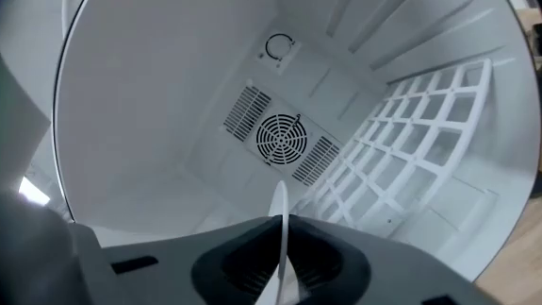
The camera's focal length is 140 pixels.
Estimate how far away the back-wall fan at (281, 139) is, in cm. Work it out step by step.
True size: about 8.3 cm
Edges: (255, 139), (306, 139)
Apparent size = 306 - 255 = 51 px
Depth = focal length * true size / apparent size = 140 * 8.3 / 51 = 22.8 cm
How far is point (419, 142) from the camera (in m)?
0.088
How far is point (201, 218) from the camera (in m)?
0.199
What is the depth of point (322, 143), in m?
0.229
